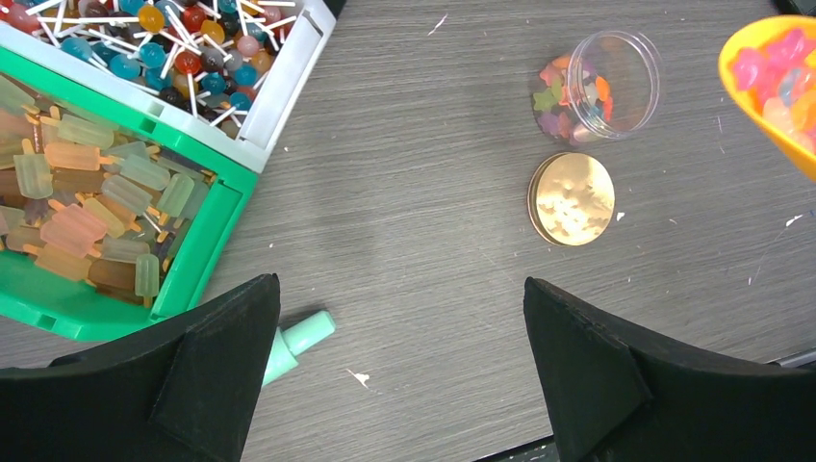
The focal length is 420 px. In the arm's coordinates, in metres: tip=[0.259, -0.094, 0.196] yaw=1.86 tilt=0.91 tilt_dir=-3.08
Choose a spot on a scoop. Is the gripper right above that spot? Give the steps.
Scoop: at (763, 31)
Going straight down, the gripper lands at: (340, 257)
Error right in the image ≈ 0.192 m
Error up in the image ≈ 0.120 m
Image right, in the arm's axes = (cos(yaw), sin(yaw)) = (cos(1.86), sin(1.86)) = (-0.285, 0.958)
Image up, in the arm's axes = (-sin(yaw), cos(yaw)) = (-0.958, -0.285)
Move = error right × image right + error up × image up = 0.192 × (-0.285, 0.958) + 0.120 × (-0.958, -0.285) = (-0.170, 0.150) m
Goal = tip + move = (0.259, -0.094) + (-0.170, 0.150) = (0.089, 0.056) m
Distance to move = √((-0.170)² + 0.150²) = 0.227 m
Lined up (within 0.02 m)? 0.227 ≥ 0.02, so no
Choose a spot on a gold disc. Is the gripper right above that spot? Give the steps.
Gold disc: at (571, 194)
Going straight down, the gripper lands at: (340, 257)
Error right in the image ≈ 0.200 m
Error up in the image ≈ 0.052 m
Image right, in the arm's axes = (cos(yaw), sin(yaw)) = (cos(1.86), sin(1.86)) = (-0.285, 0.958)
Image up, in the arm's axes = (-sin(yaw), cos(yaw)) = (-0.958, -0.285)
Move = error right × image right + error up × image up = 0.200 × (-0.285, 0.958) + 0.052 × (-0.958, -0.285) = (-0.107, 0.177) m
Goal = tip + move = (0.259, -0.094) + (-0.107, 0.177) = (0.152, 0.083) m
Distance to move = √((-0.107)² + 0.177²) = 0.207 m
Lined up (within 0.02 m)? 0.207 ≥ 0.02, so no
